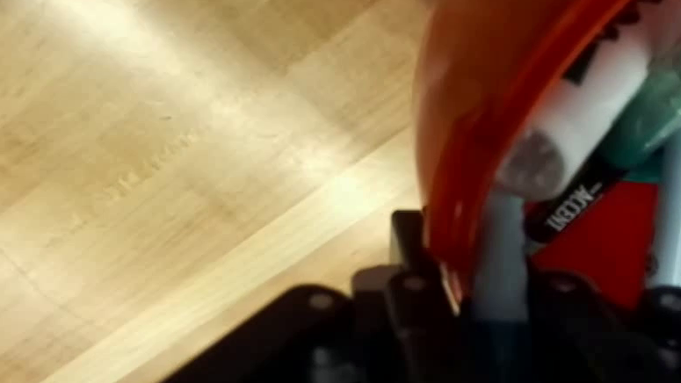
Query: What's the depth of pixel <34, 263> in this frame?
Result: roughly 0.280m
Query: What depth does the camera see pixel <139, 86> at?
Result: roughly 0.239m
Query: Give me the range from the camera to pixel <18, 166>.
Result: roughly 0.251m
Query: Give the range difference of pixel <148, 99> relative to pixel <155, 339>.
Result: roughly -0.076m
